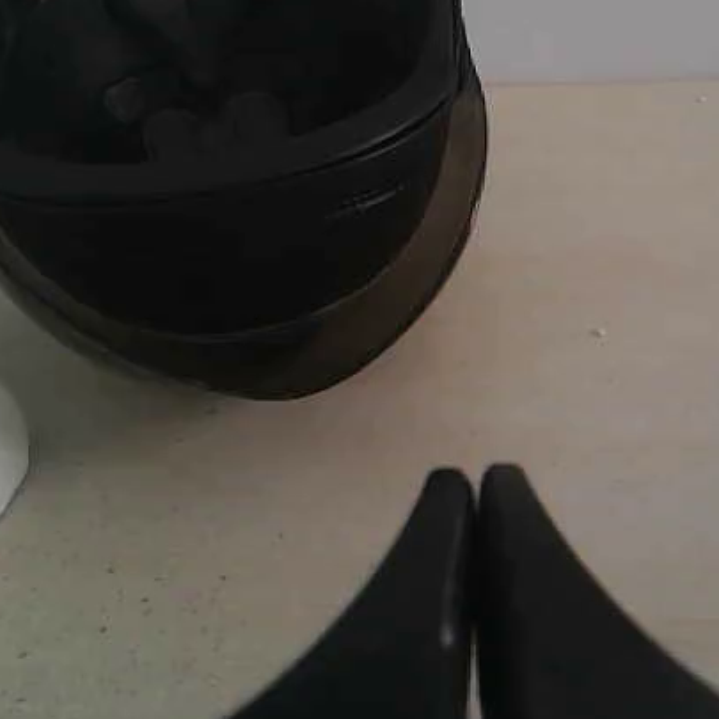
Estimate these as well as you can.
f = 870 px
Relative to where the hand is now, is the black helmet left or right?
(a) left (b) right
a
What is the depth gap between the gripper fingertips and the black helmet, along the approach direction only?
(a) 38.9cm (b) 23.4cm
a
